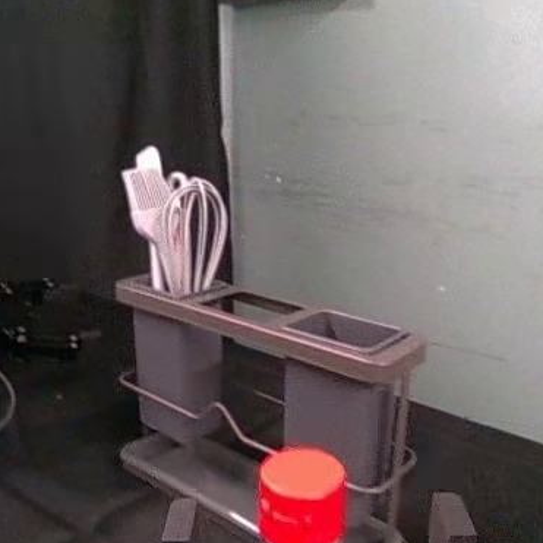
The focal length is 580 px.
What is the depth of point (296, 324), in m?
0.362
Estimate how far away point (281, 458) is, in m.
0.200
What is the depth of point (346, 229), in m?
0.952
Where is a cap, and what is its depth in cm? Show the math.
Pixel: (300, 477)
Endpoints: (259, 499), (344, 499)
Size in the image = 344 - 259 = 85 px
True size: about 2.8 cm
Distance = focal length * true size / size in the image = 580 * 2.8 / 85 = 19.1 cm
